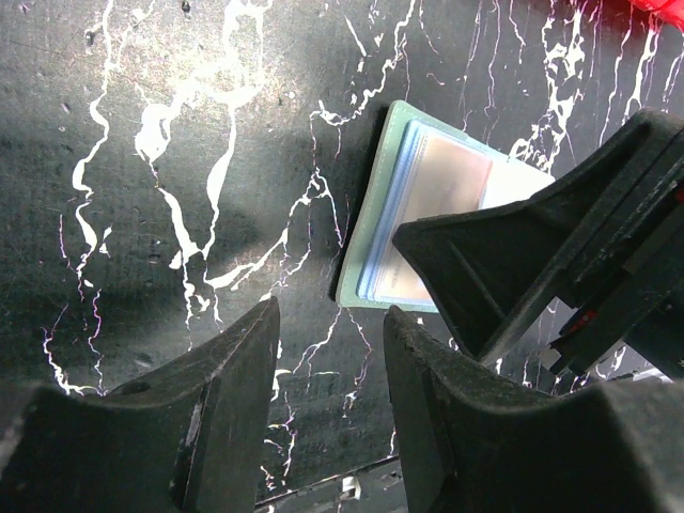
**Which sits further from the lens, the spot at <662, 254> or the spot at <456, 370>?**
spot at <662, 254>

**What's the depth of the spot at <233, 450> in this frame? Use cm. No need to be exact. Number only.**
9

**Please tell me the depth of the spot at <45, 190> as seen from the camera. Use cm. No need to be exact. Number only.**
14

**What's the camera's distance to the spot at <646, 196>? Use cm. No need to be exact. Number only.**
11

